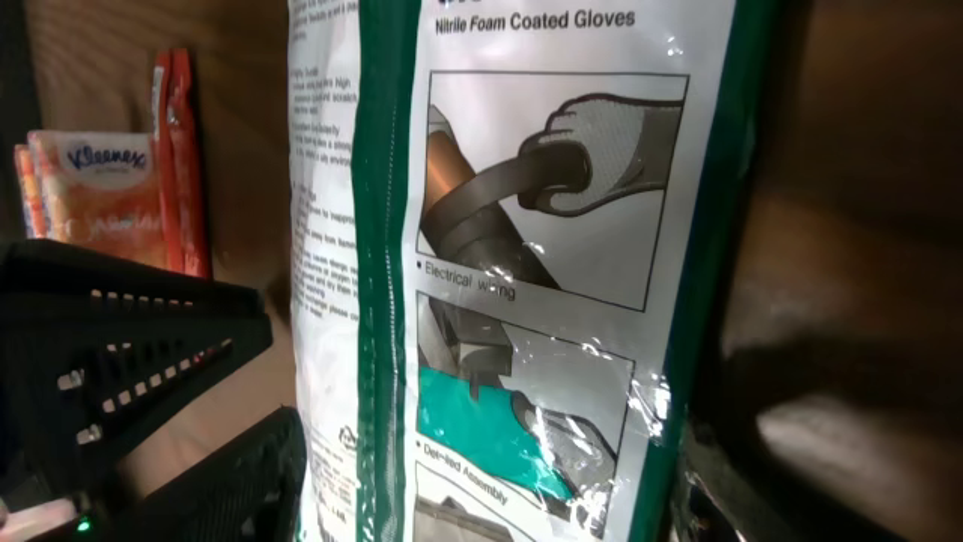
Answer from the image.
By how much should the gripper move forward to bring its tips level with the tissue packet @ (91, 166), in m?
0.144 m.
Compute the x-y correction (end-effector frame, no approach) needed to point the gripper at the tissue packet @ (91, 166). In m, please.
Left by 0.175 m and up by 0.023 m.
